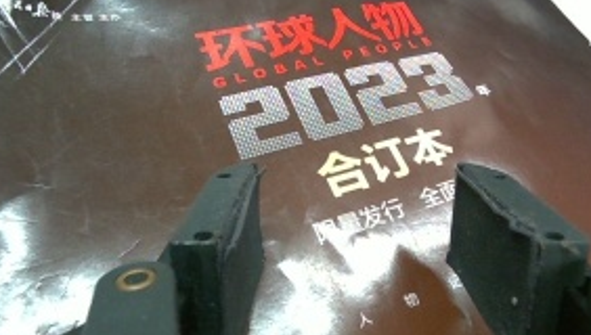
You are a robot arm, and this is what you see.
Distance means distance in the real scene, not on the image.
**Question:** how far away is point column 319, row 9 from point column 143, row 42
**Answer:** Best guess: 60 millimeters.

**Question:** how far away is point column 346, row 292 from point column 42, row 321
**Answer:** Best guess: 65 millimeters.

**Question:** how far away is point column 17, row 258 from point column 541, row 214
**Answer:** Best guess: 106 millimeters.

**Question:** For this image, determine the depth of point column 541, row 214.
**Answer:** It's roughly 73 millimeters from the lens.

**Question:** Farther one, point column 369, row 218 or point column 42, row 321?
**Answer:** Point column 369, row 218 is further away.

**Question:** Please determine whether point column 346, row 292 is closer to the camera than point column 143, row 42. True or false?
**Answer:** true

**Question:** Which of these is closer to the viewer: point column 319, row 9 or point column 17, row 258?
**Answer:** Point column 17, row 258, by the look of it.

